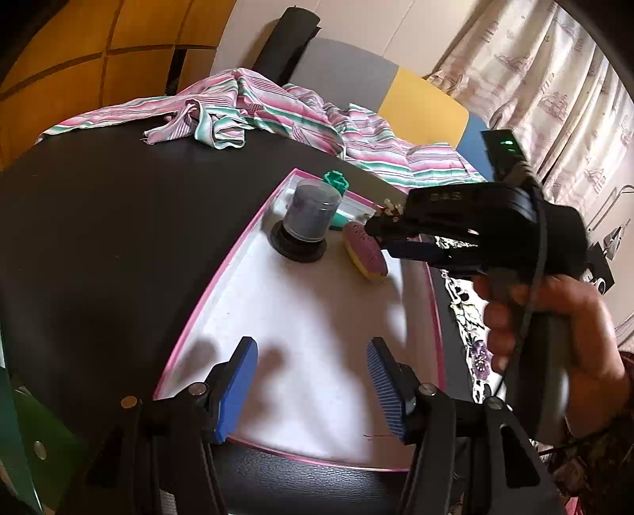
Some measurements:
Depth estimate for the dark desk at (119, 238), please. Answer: Roughly 17.5 cm.
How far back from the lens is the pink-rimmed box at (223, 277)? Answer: Roughly 16.8 cm.
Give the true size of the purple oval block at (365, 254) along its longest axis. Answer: Roughly 6.9 cm.
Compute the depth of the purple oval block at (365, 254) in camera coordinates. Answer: Roughly 24.0 cm.
